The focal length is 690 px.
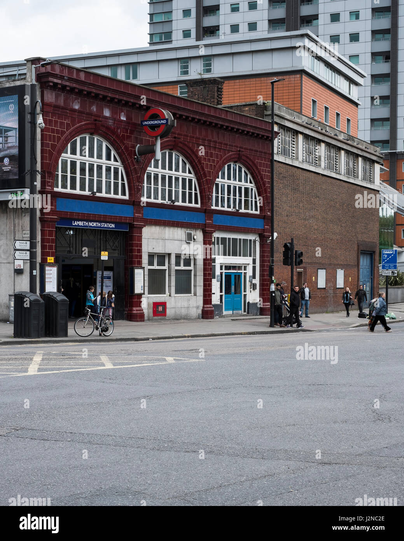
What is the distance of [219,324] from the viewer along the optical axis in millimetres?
29281

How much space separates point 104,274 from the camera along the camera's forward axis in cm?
2803

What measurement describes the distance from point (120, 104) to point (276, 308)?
1082 centimetres

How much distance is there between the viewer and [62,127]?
25359mm

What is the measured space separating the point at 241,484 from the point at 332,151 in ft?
130

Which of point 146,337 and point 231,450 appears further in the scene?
point 146,337

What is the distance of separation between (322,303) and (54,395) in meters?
33.2

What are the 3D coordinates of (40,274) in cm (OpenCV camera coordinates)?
(-576, 16, 2464)

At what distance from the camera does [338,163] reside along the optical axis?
44531 mm

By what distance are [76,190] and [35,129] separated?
4.09 meters

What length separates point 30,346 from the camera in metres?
19.0

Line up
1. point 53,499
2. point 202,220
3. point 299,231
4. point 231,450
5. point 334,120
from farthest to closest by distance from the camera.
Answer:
point 334,120 → point 299,231 → point 202,220 → point 231,450 → point 53,499

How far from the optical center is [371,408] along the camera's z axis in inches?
381

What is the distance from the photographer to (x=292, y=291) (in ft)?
95.0

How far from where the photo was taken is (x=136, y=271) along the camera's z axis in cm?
2833

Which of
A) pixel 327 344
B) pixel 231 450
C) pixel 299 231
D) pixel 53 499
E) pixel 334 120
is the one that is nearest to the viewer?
pixel 53 499

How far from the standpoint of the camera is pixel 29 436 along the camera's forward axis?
25.4ft

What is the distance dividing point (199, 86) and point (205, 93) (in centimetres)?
63

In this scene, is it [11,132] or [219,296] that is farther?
[219,296]

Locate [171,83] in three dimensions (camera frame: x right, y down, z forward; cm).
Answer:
(-226, -1393, 5147)

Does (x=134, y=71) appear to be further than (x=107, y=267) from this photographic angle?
Yes

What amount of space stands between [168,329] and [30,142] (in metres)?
8.29

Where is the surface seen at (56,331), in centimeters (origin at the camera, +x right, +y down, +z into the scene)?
(-444, 185, 2116)
